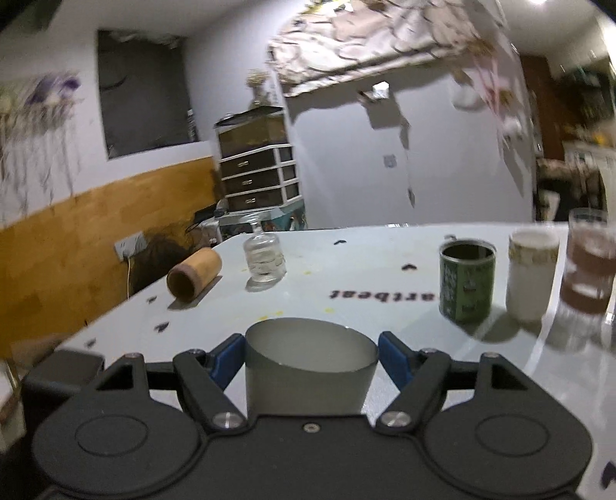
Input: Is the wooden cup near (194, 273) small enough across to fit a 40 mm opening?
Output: No
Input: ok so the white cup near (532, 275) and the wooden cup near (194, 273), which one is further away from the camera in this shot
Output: wooden cup
